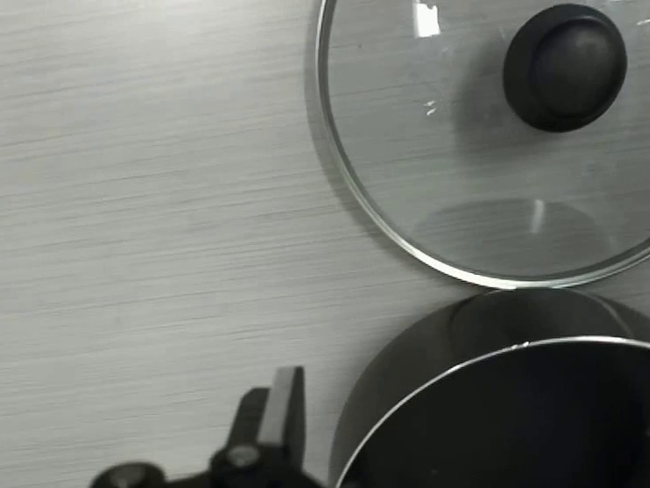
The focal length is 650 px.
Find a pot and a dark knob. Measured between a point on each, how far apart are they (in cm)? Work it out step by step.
Pot: pixel (494, 434), depth: about 41.7 cm
Dark knob: pixel (565, 58), depth: about 29.7 cm
Gap in the image plane: about 19.5 cm
Depth gap = 41.7 - 29.7 = 12.0 cm
Total distance = sqrt(gap in the image plane^2 + depth gap^2) = sqrt(19.5^2 + 12.0^2) = 22.9 cm
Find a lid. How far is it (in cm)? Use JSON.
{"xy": [545, 126], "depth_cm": 32.5}
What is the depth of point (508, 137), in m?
0.363
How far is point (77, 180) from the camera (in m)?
0.374
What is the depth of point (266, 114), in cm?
36.1
